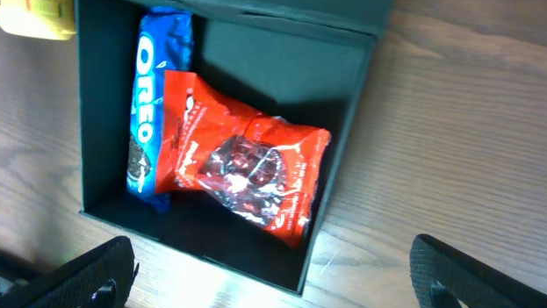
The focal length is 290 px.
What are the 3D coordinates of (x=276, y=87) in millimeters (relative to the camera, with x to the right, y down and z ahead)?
(2, -58, 246)

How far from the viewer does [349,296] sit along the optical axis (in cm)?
28.9

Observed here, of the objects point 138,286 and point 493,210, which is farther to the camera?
point 138,286

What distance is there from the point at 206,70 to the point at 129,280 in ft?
0.662

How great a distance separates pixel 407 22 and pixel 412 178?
0.403 ft

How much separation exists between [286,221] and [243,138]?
0.250 ft

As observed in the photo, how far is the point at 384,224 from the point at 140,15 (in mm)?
281

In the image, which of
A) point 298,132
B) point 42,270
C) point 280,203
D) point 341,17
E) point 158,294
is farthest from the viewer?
point 42,270

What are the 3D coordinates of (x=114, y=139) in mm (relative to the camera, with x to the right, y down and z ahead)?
(-142, -13, 250)

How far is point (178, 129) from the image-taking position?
247 mm

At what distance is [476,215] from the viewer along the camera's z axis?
236 mm

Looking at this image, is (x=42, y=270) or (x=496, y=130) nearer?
(x=496, y=130)

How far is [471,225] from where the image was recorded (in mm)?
239

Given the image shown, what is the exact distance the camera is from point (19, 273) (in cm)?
40.9

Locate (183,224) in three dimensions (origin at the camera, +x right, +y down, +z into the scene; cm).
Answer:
(-8.1, 6.3, 25.3)

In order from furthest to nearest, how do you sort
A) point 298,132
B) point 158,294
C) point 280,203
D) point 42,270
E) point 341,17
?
point 42,270 > point 158,294 > point 280,203 > point 298,132 > point 341,17

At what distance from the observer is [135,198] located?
26.7 centimetres

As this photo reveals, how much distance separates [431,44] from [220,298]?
0.333 meters

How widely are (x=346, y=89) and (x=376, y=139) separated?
0.048 m

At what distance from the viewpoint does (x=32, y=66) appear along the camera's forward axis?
0.308m

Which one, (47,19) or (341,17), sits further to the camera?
(47,19)

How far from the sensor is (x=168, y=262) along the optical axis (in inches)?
13.42

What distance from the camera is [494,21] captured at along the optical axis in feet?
0.647
